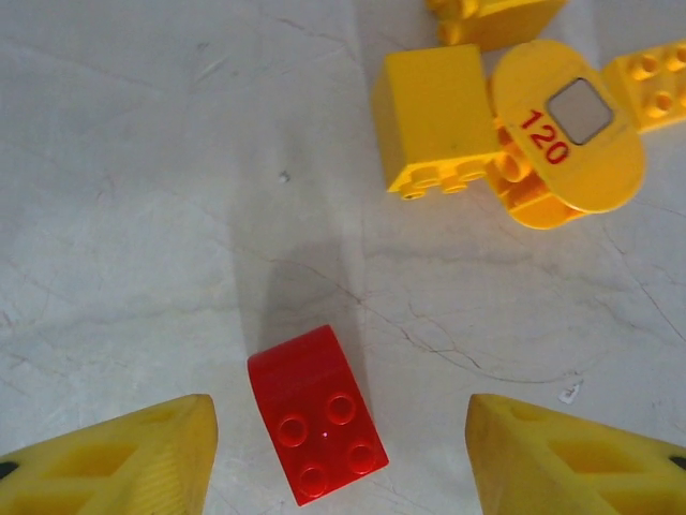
Input: Scanning the photo bottom row first and moving up, which gets encountered later, the red lego at x=316, y=429 or the block at x=433, y=118?
Output: The block.
Input: If a vertical line is drawn on the image halfway between the block at x=433, y=118 and the red lego at x=316, y=429, is the block at x=433, y=118 to its right or left?
Output: Right.
Input: Which sideways nudge to the block at x=433, y=118 is the risky one with the red lego at x=316, y=429 nearby, right or left from the camera's view?
Output: Left.
